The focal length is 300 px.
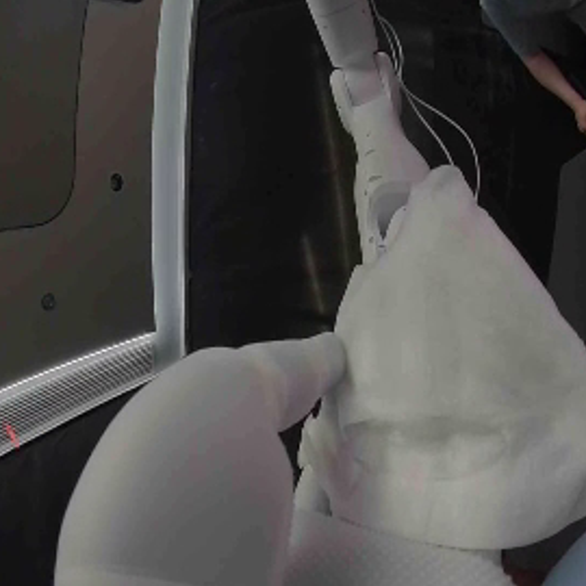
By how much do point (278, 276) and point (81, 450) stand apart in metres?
1.108

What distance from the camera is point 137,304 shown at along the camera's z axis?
1409 millimetres

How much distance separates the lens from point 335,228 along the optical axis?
1257mm

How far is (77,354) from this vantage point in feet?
3.769

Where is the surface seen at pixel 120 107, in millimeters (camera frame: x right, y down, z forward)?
(-783, -746, 1190)

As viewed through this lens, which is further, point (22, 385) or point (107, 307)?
point (107, 307)

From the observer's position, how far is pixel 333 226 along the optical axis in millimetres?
1260

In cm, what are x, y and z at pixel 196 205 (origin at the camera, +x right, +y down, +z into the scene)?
(-51.9, -40.0, 156.6)

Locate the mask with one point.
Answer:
[465, 385]

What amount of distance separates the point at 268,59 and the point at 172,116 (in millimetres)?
542

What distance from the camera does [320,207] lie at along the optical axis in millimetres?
1280

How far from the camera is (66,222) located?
104.6 centimetres

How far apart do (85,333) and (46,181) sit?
0.586 m

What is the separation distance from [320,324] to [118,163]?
1.124 meters

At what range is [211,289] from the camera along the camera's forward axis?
61.87 inches

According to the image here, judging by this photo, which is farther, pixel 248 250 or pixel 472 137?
pixel 248 250

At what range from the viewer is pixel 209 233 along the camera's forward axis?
60.63 inches
